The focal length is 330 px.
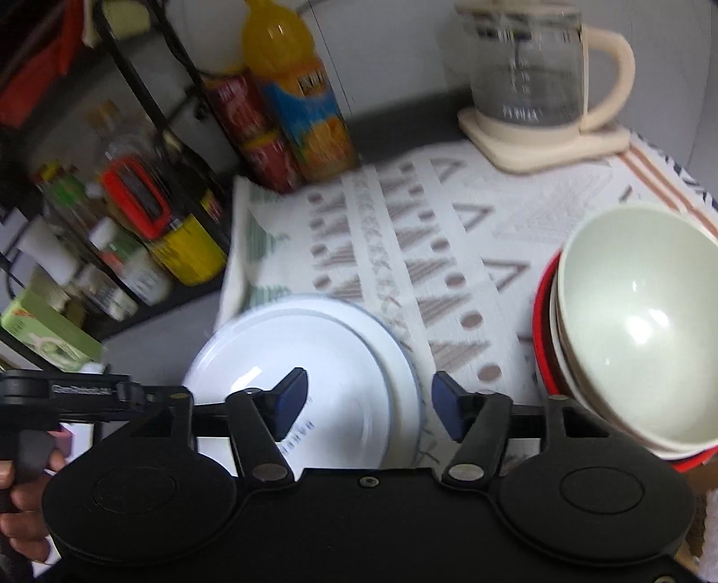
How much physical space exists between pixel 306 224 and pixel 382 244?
0.109m

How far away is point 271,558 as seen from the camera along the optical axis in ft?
0.118

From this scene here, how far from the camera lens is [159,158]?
0.237 meters

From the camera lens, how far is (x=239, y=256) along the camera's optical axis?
1.103 ft

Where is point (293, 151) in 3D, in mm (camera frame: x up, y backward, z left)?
(190, -402, 98)

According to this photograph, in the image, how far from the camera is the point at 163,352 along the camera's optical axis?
352 mm

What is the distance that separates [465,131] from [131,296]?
534 mm

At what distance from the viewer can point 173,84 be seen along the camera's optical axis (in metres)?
0.326

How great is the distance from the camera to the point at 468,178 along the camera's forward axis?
361mm

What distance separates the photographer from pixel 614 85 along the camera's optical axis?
253 millimetres

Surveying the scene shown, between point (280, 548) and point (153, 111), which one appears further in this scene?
point (153, 111)

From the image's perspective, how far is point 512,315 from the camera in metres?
0.255

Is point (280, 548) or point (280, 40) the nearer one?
point (280, 548)

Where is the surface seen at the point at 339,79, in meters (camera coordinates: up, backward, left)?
(0.307, -0.401, 0.041)

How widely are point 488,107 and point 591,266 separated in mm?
258

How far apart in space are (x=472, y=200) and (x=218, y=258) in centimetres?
28.9

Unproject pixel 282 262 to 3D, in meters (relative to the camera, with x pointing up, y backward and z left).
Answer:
(0.038, -0.367, 0.096)

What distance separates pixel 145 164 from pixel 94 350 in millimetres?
317

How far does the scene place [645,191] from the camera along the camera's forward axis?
28.3 cm

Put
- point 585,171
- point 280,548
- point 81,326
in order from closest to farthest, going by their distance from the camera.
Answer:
point 280,548, point 585,171, point 81,326

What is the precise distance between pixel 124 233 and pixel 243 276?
183mm

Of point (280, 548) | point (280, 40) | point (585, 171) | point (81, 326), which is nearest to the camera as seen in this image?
point (280, 548)

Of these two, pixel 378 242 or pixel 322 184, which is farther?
pixel 322 184
